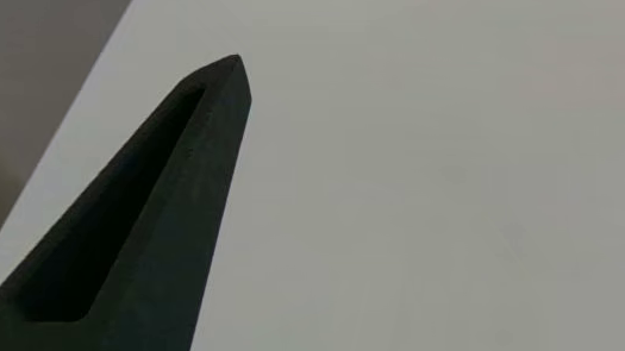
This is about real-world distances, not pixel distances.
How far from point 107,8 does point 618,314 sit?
2.380ft

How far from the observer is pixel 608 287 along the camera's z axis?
0.320m

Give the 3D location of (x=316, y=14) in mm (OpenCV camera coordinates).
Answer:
(3, -103, 501)

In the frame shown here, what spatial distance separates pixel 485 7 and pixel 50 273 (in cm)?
42.0

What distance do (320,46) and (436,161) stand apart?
12.4 cm

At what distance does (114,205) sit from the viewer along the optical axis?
10.1 centimetres

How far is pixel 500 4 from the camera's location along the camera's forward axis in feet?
1.551

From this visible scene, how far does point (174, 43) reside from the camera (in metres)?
0.508

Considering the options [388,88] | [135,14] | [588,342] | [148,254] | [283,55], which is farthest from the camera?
[135,14]

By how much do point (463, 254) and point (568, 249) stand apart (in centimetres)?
4.8

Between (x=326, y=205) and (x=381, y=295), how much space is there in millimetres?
61

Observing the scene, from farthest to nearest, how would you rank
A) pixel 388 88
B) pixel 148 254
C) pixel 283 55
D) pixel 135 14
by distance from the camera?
pixel 135 14 > pixel 283 55 > pixel 388 88 > pixel 148 254

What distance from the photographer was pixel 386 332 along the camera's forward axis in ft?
1.088

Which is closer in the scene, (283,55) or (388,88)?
(388,88)

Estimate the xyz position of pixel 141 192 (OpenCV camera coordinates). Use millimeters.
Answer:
(-21, 2, 104)

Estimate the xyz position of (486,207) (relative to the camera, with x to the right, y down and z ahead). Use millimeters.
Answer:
(84, 16, 365)

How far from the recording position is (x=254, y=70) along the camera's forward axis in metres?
0.471

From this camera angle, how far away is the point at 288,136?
1.402 ft

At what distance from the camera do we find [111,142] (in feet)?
1.482

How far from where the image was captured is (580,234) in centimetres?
34.2

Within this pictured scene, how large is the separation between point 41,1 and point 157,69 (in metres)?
0.479

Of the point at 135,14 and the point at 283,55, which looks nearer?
the point at 283,55
